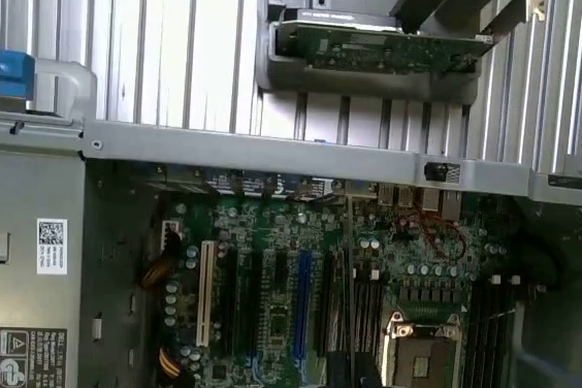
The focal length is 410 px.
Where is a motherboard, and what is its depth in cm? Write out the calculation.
Pixel: (253, 296)
Edges: (159, 305), (470, 292)
Size in the image = √((470 − 159)² + (305 − 292)²) = 311 px
True size ≈ 27.8 cm
Distance from the camera = focal length × true size / size in the image = 410 × 27.8 / 311 = 36.6 cm
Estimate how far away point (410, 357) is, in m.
0.375
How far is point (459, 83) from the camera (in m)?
0.352
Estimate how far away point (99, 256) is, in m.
0.213
